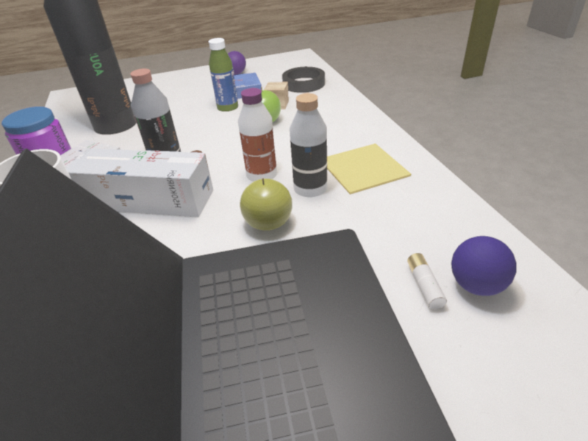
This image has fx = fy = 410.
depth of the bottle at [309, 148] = 58 centimetres
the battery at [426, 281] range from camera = 46 centimetres
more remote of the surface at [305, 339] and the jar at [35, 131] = the jar at [35, 131]
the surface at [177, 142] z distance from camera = 72 centimetres
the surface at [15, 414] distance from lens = 26 centimetres
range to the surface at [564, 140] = 192 centimetres
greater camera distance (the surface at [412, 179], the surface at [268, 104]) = the surface at [268, 104]
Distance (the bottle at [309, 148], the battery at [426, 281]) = 24 centimetres
